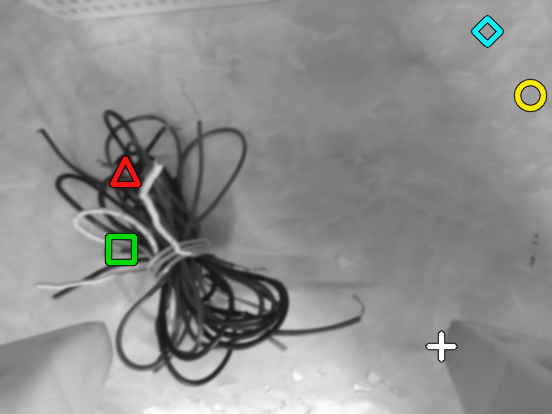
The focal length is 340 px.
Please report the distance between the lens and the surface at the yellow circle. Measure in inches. About 8.8 inches.
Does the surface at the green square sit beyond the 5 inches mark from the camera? Yes.
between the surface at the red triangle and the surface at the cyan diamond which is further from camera The surface at the cyan diamond sits farther back.
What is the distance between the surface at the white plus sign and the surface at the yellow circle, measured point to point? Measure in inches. I get 6.9 inches.
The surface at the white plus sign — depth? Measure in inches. Depth: 8.1 inches.
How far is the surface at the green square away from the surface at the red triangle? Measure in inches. approx 2.6 inches
